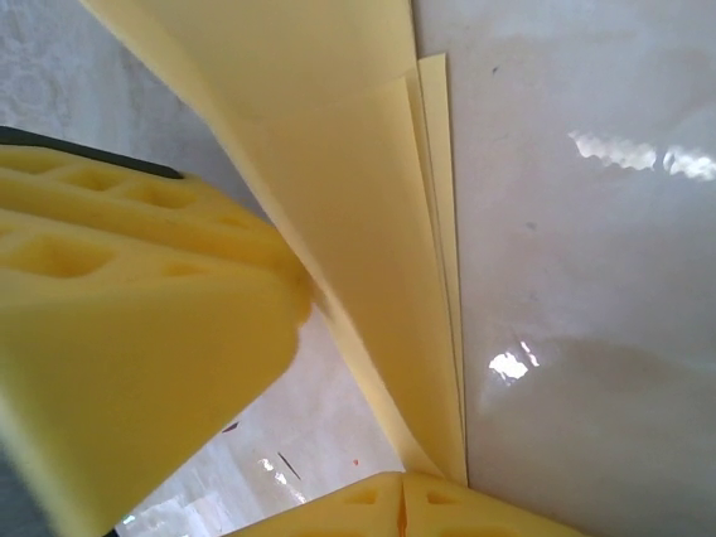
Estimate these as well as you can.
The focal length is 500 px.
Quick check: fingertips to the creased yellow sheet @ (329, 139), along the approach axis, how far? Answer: Approx. 1.1 cm.
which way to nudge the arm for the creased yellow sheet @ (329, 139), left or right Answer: Hmm, left.
